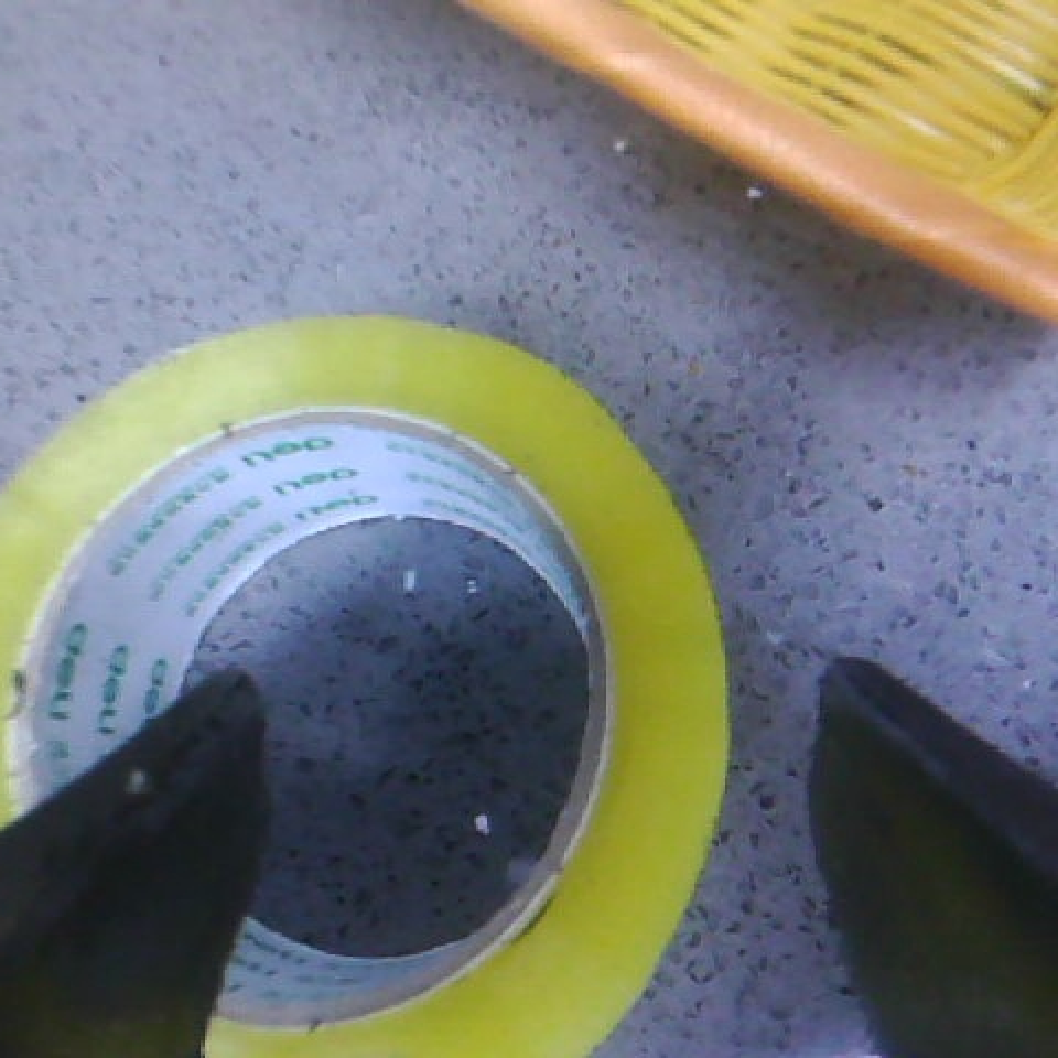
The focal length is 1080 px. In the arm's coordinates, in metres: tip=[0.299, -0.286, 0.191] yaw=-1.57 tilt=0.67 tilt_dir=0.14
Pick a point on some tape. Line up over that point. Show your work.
Tape: at (276, 435)
Spot straight below the gripper: (556, 809)
Error right in the image ≈ -0.037 m
Error up in the image ≈ 0.048 m
Image right, in the arm's axes = (cos(yaw), sin(yaw)) = (cos(-1.57), sin(-1.57)) = (0.001, -1.000)
Image up, in the arm's axes = (-sin(yaw), cos(yaw)) = (1.000, 0.001)
Move = error right × image right + error up × image up = -0.037 × (0.001, -1.000) + 0.048 × (1.000, 0.001) = (0.048, 0.037) m
Target = tip + move = (0.299, -0.286) + (0.048, 0.037) = (0.347, -0.249) m
Length of the move = √(0.048² + 0.037²) = 0.061 m
Lined up before the move (within 0.02 m)? 0.061 ≥ 0.02, so no
